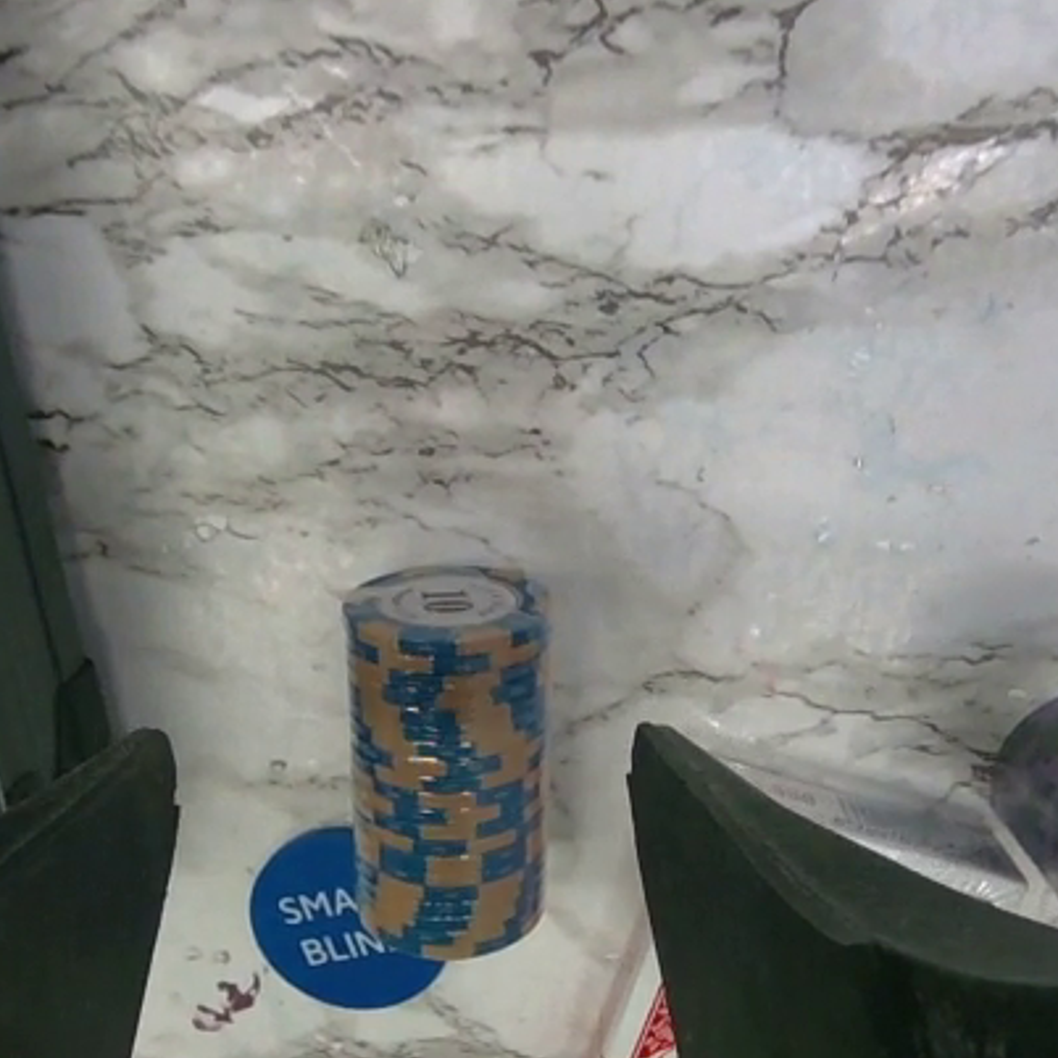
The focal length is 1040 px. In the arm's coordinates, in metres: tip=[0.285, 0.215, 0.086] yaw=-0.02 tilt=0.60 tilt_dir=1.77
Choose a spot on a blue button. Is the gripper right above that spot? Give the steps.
Blue button: at (314, 938)
Where the gripper would land: (439, 672)
Error right in the image ≈ -0.038 m
Error up in the image ≈ -0.083 m
Image right, in the arm's axes = (cos(yaw), sin(yaw)) = (cos(-0.02), sin(-0.02)) = (1.000, -0.020)
Image up, in the arm's axes = (-sin(yaw), cos(yaw)) = (0.020, 1.000)
Move = error right × image right + error up × image up = -0.038 × (1.000, -0.020) + (-0.083) × (0.020, 1.000) = (-0.040, -0.082) m
Goal = tip + move = (0.285, 0.215) + (-0.040, -0.082) = (0.245, 0.133) m
Length of the move = √((-0.040)² + (-0.082)²) = 0.091 m
Lined up (within 0.02 m)? 0.091 ≥ 0.02, so no
